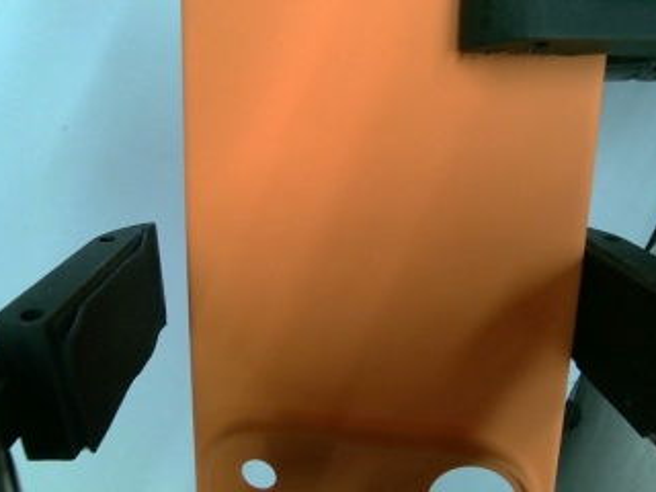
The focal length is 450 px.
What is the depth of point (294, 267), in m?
0.088
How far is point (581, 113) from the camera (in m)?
0.079
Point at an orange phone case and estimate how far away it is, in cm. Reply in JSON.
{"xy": [388, 162], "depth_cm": 8.1}
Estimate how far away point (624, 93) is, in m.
0.213
